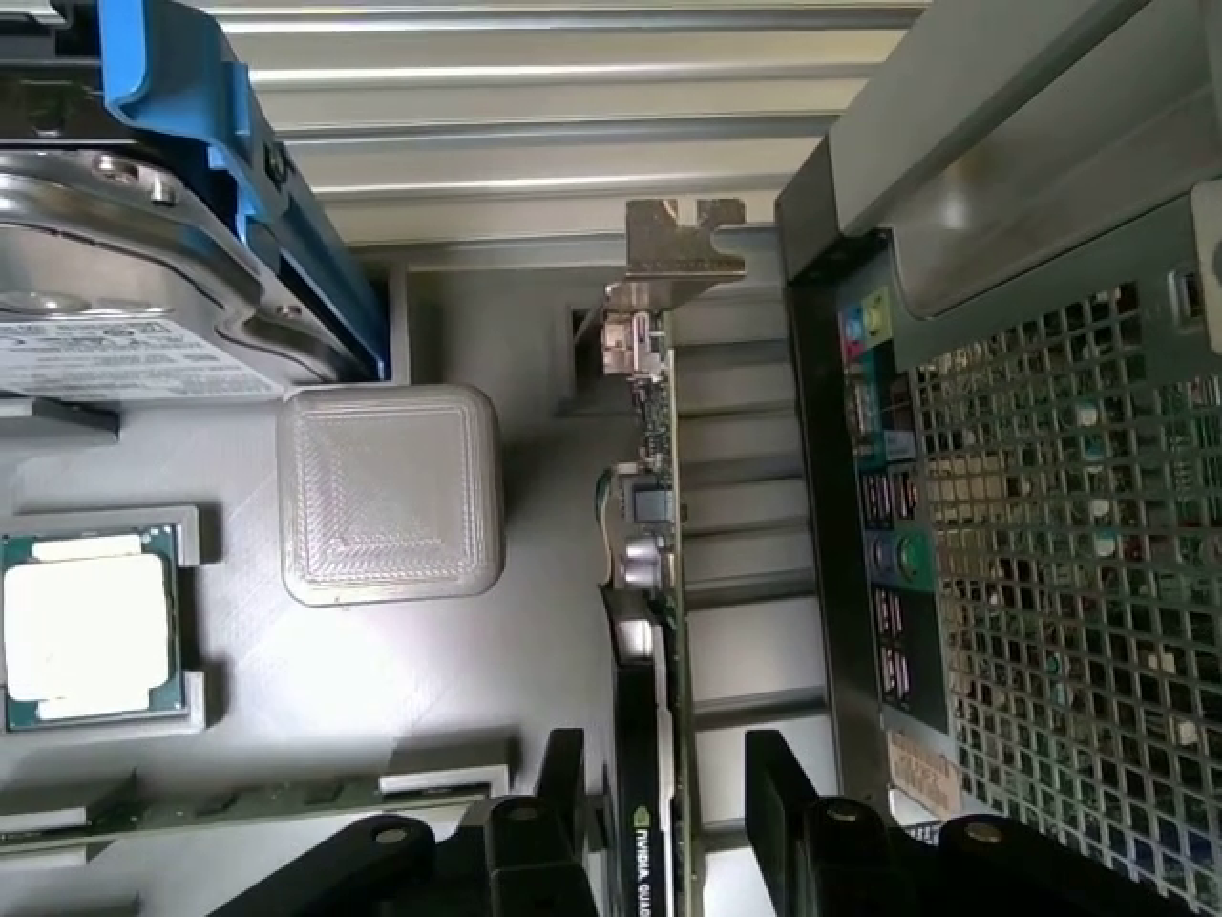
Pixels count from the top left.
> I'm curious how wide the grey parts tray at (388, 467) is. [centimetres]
About 2.8 cm.
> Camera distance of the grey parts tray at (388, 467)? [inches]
About 3.9 in.
